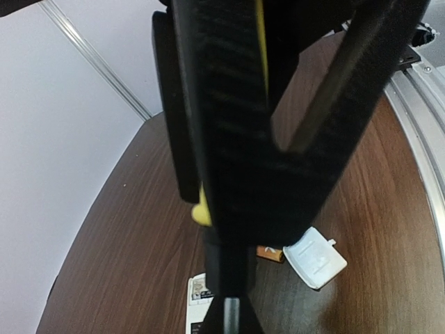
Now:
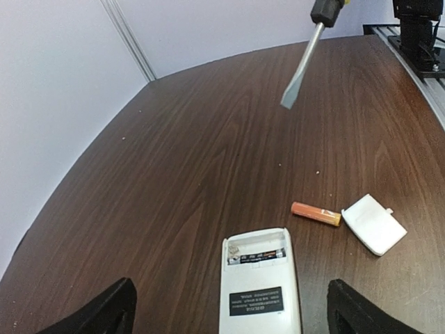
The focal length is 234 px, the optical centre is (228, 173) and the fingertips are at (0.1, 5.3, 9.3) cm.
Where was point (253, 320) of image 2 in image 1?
out of view
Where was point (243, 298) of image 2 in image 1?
[199, 327]
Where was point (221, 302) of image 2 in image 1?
[186, 329]
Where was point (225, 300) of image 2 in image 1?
[188, 328]
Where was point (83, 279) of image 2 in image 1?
[101, 315]
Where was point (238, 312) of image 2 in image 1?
out of view
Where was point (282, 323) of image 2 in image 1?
out of view
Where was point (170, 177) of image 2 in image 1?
[158, 222]
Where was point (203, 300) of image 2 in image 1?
[180, 327]
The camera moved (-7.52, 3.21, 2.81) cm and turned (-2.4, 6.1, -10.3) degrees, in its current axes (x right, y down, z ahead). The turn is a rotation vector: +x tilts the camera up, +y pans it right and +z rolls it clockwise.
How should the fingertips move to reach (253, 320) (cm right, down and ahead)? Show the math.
Same point in image 1: out of view, so can't triangulate
Estimated depth ≈ 13.0 cm
Right of the camera ≈ 1.6 cm
Down from the camera ≈ 9.4 cm
From the fingertips = (right, down, depth) - fingertips = (1.6, 9.4, 13.0) - (0.1, 5.3, 9.3) = (1.5, 4.1, 3.7) cm
Between the fingers? no
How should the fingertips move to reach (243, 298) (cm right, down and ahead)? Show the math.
Same point in image 1: (199, 327)
Lens distortion: too large to triangulate
Estimated depth ≈ 14.3 cm
Right of the camera ≈ 1.0 cm
Down from the camera ≈ 8.4 cm
From the fingertips = (right, down, depth) - fingertips = (1.0, 8.4, 14.3) - (0.1, 5.3, 9.3) = (0.9, 3.1, 5.0) cm
Between the fingers? no
